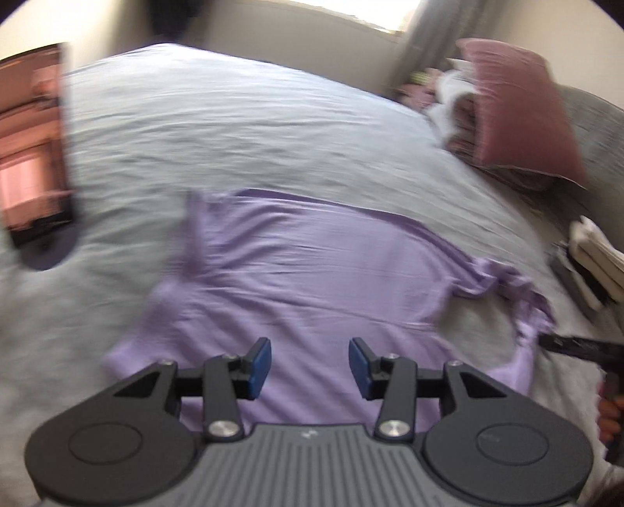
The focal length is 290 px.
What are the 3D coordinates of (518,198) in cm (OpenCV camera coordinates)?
(75.6, -27.5, 83.0)

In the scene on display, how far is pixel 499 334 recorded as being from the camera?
304 millimetres

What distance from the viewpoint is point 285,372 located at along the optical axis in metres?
0.195

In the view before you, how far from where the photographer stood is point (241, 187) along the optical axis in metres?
0.341

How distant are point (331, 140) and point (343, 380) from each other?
0.502 metres

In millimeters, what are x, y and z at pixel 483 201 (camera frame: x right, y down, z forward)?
(441, -187, 627)

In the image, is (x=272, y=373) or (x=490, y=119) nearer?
(x=272, y=373)

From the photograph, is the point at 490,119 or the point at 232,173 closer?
the point at 232,173

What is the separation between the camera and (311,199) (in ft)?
1.195

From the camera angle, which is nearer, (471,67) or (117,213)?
(117,213)

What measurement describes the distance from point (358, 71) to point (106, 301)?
99.99 inches

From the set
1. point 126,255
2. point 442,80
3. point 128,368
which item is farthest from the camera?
point 442,80

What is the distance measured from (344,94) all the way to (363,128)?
473 mm

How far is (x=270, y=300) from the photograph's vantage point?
241 millimetres

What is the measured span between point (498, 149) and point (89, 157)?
102.4cm

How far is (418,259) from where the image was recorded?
35.4 cm

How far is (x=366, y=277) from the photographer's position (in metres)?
0.299

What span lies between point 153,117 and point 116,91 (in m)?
0.264

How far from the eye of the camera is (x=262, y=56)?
1.938 metres

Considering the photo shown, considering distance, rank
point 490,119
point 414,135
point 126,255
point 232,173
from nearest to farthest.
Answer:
point 126,255
point 232,173
point 490,119
point 414,135

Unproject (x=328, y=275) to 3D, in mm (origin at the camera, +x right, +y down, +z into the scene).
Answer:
(18, 1, 283)

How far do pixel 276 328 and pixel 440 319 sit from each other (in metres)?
0.180

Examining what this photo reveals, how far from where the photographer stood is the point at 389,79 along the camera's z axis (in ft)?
6.231
